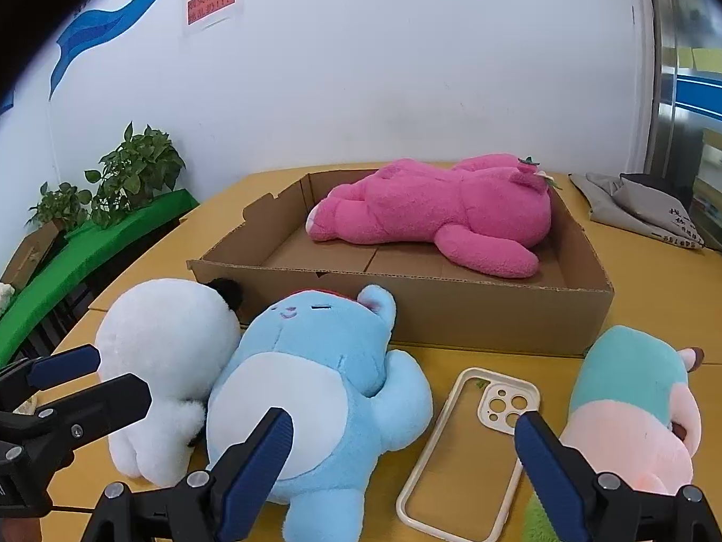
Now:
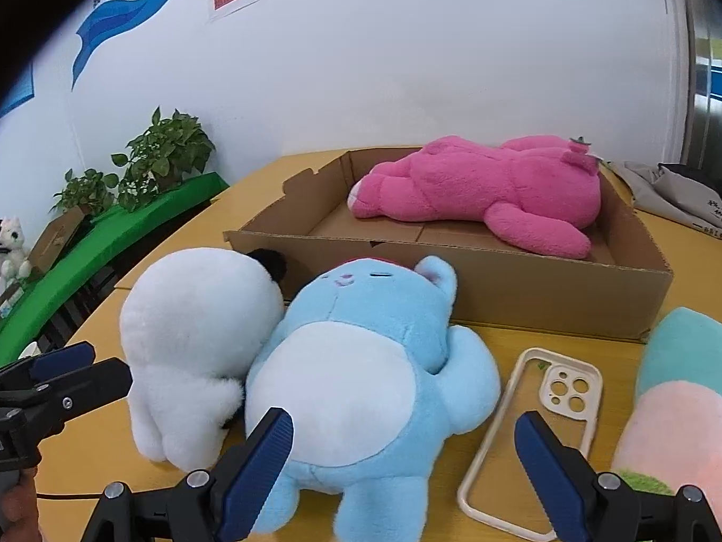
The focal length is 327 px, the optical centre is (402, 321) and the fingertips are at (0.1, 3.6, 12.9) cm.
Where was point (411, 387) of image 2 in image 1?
[344, 410]
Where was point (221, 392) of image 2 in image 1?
[186, 413]
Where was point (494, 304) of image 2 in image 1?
[435, 327]
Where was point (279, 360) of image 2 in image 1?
[232, 387]
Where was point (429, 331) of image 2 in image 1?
[365, 357]
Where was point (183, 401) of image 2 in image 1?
[153, 421]
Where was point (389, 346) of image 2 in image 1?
[326, 373]
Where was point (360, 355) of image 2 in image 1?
[299, 382]
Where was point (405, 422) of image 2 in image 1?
[337, 441]
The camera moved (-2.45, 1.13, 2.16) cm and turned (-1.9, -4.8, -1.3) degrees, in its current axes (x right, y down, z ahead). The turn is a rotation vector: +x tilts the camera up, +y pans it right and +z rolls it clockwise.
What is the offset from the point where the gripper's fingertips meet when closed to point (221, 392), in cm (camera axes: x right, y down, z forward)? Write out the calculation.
Match in image 1: (186, 413)
Lens distortion: too large to triangulate
Depth ~ 21.0 cm
Right of the camera ~ -13.4 cm
Down from the camera ~ 5.2 cm
From the fingertips = (right, down, depth) - fingertips = (-13.4, 5.2, 21.0) - (0.1, 3.6, 12.9) = (-13.5, 1.6, 8.1) cm
Would the fingertips close on that exact spot? no
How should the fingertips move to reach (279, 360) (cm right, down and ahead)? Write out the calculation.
Match in image 1: (232, 387)
Lens distortion: too large to triangulate
Depth ~ 17.9 cm
Right of the camera ~ -7.1 cm
Down from the camera ~ 2.3 cm
From the fingertips = (right, down, depth) - fingertips = (-7.1, 2.3, 17.9) - (0.1, 3.6, 12.9) = (-7.2, -1.3, 5.0) cm
Would the fingertips close on that exact spot? no
